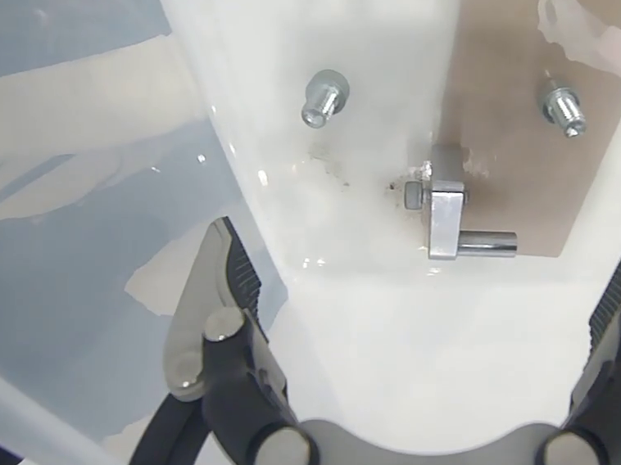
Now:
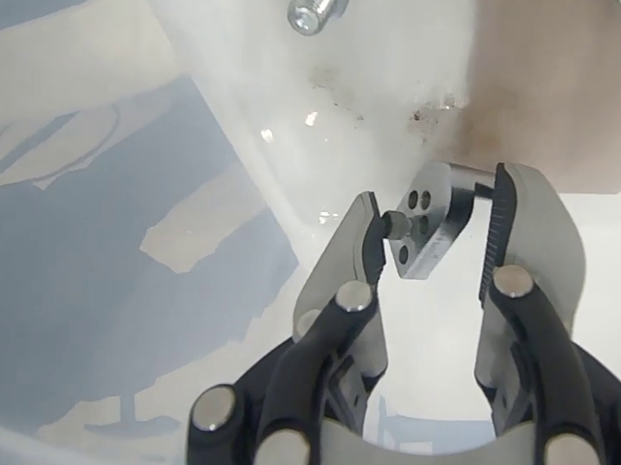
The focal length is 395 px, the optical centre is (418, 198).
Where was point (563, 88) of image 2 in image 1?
[508, 173]
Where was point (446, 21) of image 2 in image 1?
[417, 119]
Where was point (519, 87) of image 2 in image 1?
[474, 170]
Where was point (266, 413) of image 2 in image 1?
on the gripper
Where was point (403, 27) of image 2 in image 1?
[385, 121]
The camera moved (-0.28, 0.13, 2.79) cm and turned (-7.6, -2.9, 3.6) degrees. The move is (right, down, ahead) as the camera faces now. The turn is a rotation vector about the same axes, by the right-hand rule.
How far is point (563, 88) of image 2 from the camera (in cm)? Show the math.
Same point in image 1: (508, 173)
Lens distortion: small
With the camera's turn undone = (508, 173) rotated by (7.6, 2.9, -3.6) degrees = (528, 112)
Shift in x = 528 - 563 = -35 px
Pixels from centre = 528 - 418 = 110 px
Depth = (focal length * move right - pixels from centre * move ahead) / shift = (395 * (-0.28) - 110 * 2.79) / (-35) = (-110.6 - 306.9) / (-35) = -417.5 / (-35) = 11.9 cm
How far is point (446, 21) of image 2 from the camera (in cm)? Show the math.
Same point in image 1: (417, 119)
Lens distortion: small
With the camera's turn undone = (417, 119) rotated by (7.6, 2.9, -3.6) degrees = (431, 62)
Shift in y = 62 - 21 = 41 px
Pixels from centre = 62 - 198 = -136 px
Depth = (focal length * move down - pixels from centre * move ahead) / shift = (395 * 0.13 - (-136) * 2.79) / 41 = (51.35 - (-379.44)) / 41 = 430.79 / 41 = 10.5 cm
